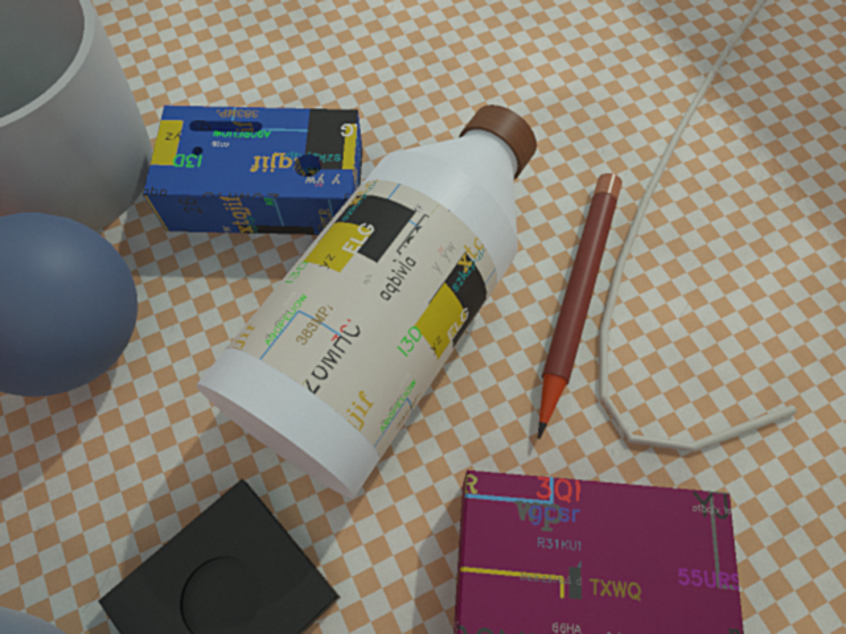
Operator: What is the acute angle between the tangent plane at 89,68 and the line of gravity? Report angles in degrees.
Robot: 0°
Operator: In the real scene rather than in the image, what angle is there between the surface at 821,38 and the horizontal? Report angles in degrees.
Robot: 0°
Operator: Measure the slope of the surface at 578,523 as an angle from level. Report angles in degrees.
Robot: 0°
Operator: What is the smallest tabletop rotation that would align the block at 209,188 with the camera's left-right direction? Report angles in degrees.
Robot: 1°
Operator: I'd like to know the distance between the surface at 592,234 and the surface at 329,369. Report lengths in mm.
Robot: 139 mm
